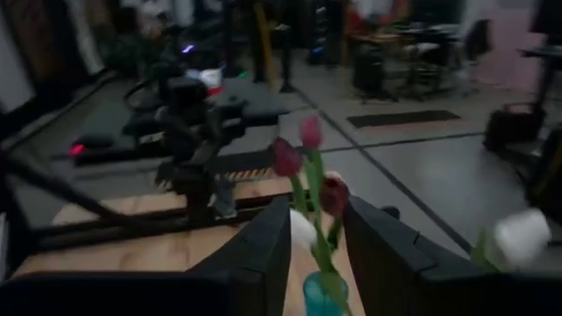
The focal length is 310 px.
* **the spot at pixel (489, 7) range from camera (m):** 4.3
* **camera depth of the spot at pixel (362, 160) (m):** 2.8
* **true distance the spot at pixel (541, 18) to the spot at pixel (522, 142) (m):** 1.0
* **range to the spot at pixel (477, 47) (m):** 4.3
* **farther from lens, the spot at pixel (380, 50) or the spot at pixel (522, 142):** spot at pixel (380, 50)
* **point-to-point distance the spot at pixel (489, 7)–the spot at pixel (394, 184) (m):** 3.7
